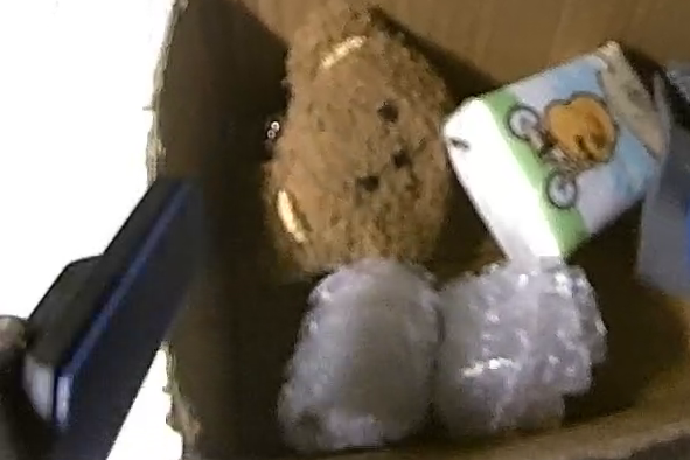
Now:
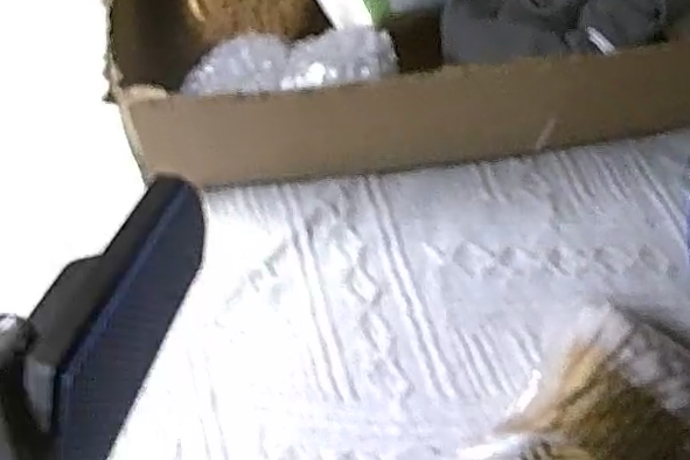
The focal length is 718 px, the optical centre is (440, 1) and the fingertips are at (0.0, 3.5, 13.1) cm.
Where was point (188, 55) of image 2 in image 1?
[281, 288]
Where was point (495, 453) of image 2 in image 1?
out of view
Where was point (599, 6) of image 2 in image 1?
out of view
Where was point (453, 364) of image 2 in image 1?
out of view
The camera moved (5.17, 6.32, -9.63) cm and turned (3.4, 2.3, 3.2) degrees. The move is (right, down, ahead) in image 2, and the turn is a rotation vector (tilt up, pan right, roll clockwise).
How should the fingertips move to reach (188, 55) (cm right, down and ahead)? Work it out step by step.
Match in image 1: (281, 288)
Lens distortion: noticeable, but triangulation still works here
Without the rotation = (281, 288) rotated by (-3.4, -2.3, -3.2) degrees = (264, 351)
Parallax in y = 351 − 55 = 296 px
Pixels from centre = 351 − 1 = 350 px
Depth = (focal length × move down − pixels from centre × move ahead) ÷ parallax = (718 × 6.32 − 350 × (-9.63)) ÷ 296 = (4537.76 − (-3370.5)) ÷ 296 = 7908.26 ÷ 296 = 26.7 cm
Right of the camera ≈ -9.8 cm
Down from the camera ≈ 2.1 cm
From the fingertips = (right, down, depth) − fingertips = (-9.8, 2.1, 26.7) − (0.0, 3.5, 13.1) = (-9.8, -1.4, 13.6) cm
Would closing now pinch that exact spot? no
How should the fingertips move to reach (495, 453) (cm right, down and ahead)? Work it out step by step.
Match in image 1: out of view, so can't triangulate
Depth ≈ 17.4 cm
Right of the camera ≈ 1.6 cm
Down from the camera ≈ 12.8 cm
From the fingertips = (right, down, depth) − fingertips = (1.6, 12.8, 17.4) − (0.0, 3.5, 13.1) = (1.6, 9.3, 4.3) cm
Would closing now pinch that exact spot? no
